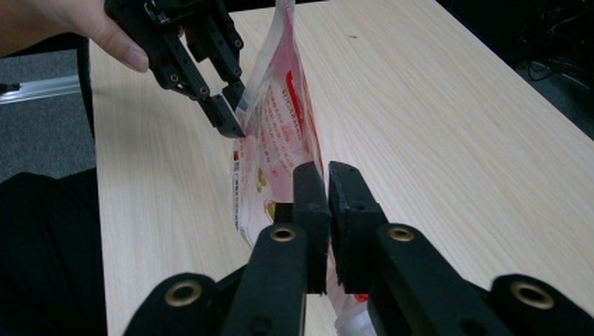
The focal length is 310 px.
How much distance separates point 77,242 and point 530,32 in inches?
71.74

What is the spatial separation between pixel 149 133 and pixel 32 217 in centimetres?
16.3

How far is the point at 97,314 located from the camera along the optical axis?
0.317m

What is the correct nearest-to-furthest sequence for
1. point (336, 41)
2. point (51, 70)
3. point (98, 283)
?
point (98, 283) < point (336, 41) < point (51, 70)

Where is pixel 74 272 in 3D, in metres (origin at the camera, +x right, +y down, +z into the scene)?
(-0.237, 0.112, 0.324)

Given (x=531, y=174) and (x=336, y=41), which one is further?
(x=336, y=41)

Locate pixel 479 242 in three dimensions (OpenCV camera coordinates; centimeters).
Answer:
(18.7, 7.6, 30.7)

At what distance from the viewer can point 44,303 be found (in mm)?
307

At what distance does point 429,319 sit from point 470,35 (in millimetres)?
596

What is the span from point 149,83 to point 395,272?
1.333 ft

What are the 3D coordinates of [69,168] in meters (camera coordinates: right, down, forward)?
(-0.750, 0.001, 0.999)

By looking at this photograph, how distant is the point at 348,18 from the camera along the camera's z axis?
0.504 meters

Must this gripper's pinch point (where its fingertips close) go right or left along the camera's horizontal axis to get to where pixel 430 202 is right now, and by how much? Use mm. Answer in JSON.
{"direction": "right", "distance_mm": 137}

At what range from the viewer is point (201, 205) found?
0.302 m

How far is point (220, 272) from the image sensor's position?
269 mm

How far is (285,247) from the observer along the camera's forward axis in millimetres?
66

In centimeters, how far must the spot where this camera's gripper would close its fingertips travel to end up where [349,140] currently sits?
26.0

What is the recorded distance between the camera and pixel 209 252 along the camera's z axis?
10.91 inches

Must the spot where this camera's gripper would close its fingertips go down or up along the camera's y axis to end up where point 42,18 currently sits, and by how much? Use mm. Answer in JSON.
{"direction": "up", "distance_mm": 119}

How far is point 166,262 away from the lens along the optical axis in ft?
0.883

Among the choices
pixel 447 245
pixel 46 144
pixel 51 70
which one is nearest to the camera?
pixel 447 245

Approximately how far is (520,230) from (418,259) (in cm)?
33.7

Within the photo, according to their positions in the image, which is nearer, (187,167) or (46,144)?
(187,167)

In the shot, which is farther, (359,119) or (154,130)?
(359,119)

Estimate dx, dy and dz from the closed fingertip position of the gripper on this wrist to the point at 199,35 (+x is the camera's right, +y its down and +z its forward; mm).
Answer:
(-84, -112, 124)

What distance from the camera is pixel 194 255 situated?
275 millimetres

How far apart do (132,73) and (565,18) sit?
1895mm
